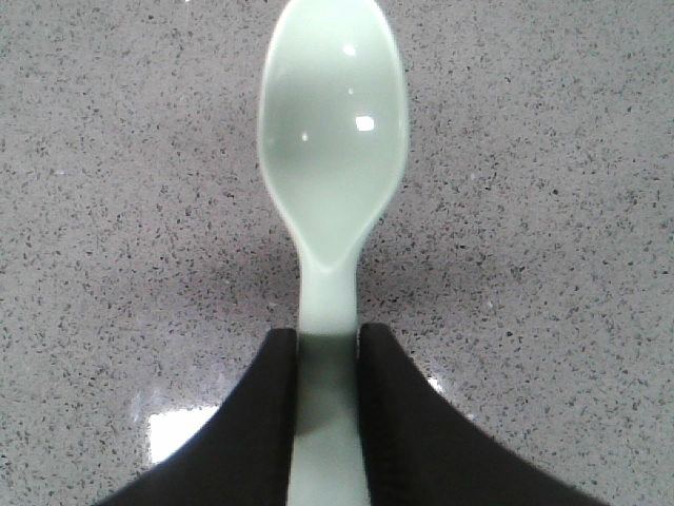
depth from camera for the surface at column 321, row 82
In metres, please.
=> 0.115 metres
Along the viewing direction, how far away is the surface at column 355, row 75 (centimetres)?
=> 11.6 centimetres
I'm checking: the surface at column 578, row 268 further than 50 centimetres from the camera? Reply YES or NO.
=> NO
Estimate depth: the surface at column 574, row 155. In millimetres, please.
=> 300 millimetres
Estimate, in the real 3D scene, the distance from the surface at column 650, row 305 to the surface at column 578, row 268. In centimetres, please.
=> 4.3 centimetres
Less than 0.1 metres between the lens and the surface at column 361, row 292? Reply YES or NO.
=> NO
